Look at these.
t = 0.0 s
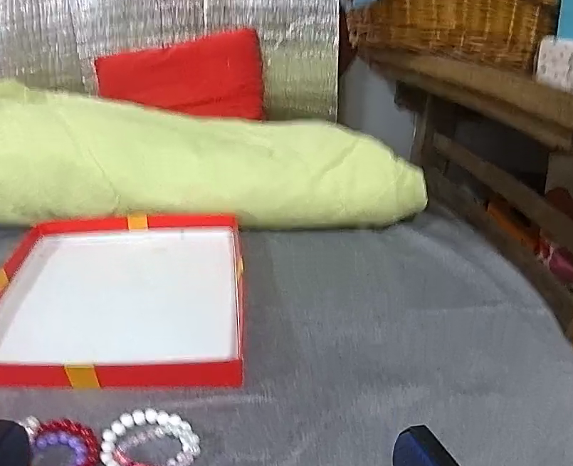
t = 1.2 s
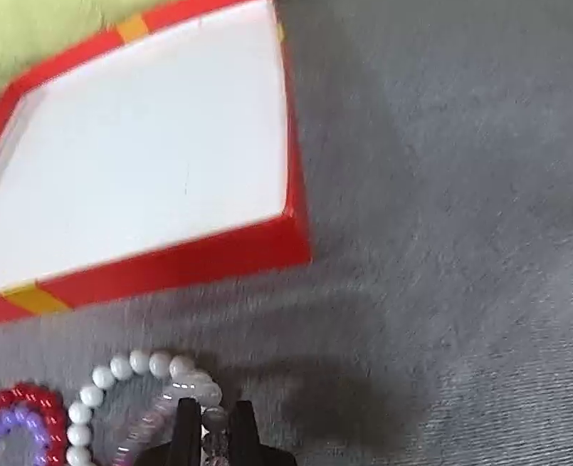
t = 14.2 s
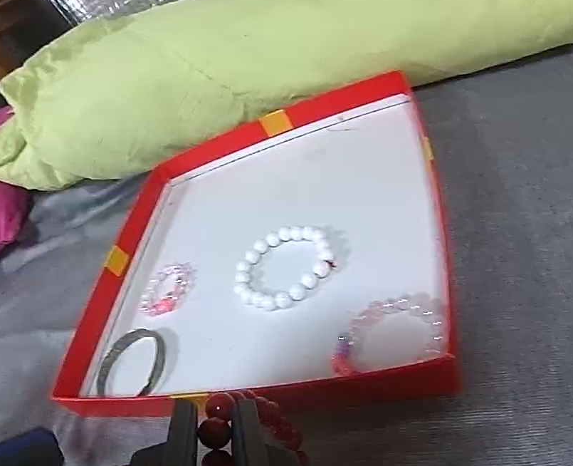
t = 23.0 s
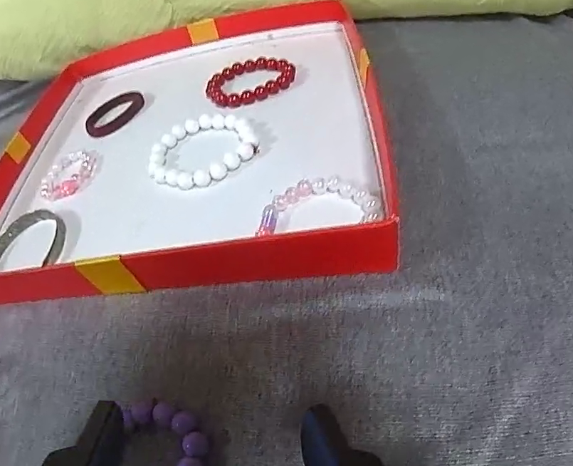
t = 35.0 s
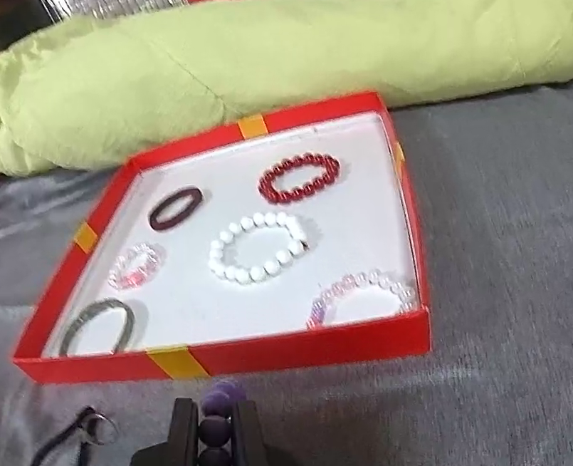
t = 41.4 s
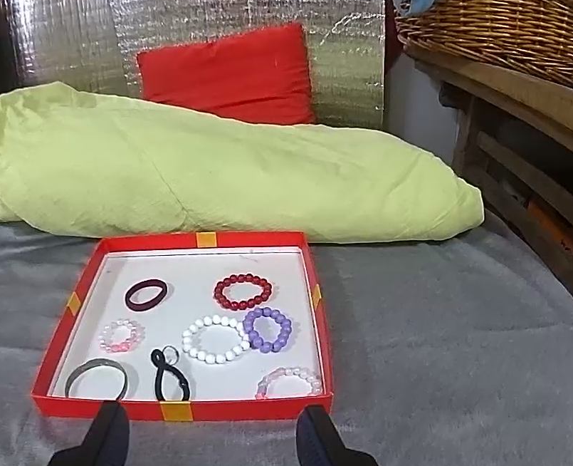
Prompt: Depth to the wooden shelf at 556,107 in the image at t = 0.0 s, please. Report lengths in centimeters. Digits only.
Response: 39.2

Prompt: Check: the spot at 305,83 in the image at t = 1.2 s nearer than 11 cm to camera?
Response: no

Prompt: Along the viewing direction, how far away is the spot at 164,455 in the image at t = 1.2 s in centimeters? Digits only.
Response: 8.8

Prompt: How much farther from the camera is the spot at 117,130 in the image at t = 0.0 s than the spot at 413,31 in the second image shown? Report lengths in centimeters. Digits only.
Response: 28.5

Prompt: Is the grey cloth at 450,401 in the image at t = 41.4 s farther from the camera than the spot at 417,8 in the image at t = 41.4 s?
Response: no

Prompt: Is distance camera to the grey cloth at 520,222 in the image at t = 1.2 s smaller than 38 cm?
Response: yes

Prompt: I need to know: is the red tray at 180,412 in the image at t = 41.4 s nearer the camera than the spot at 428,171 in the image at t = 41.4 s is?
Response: yes

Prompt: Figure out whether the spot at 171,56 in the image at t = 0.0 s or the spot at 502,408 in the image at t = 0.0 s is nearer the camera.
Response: spot at 502,408 in the image at t = 0.0 s

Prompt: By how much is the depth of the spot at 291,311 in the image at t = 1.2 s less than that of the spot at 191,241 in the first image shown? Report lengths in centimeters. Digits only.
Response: 36.9

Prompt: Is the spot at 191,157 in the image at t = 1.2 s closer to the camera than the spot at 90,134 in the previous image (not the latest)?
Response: yes

